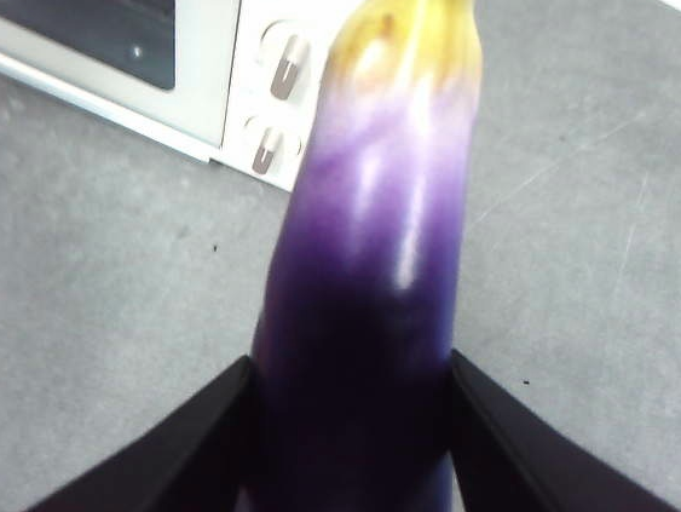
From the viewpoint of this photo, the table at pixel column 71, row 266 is 36 centimeters away.
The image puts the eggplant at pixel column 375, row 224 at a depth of 9 centimeters.
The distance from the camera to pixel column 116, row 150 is 40 centimeters.
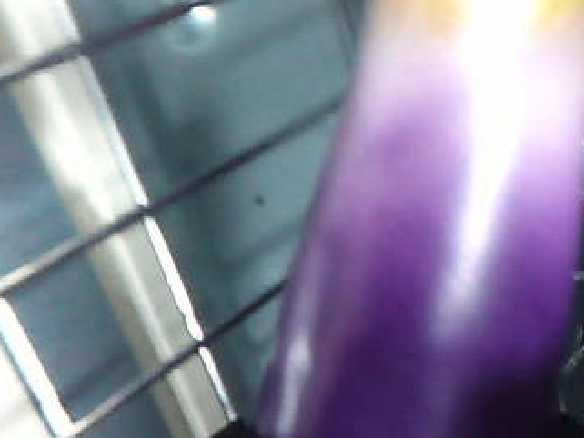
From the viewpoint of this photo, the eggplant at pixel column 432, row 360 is 10 centimeters away.
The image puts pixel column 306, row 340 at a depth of 10 centimeters.
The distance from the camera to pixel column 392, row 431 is 10 centimeters.
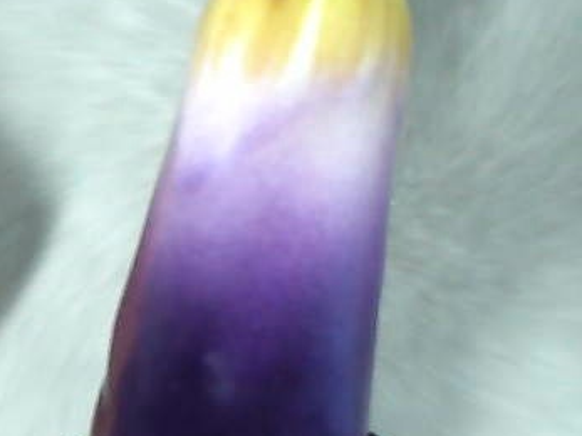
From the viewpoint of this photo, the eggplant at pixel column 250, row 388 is 9 centimeters away.
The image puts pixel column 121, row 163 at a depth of 17 centimeters.
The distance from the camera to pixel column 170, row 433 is 9 centimeters.
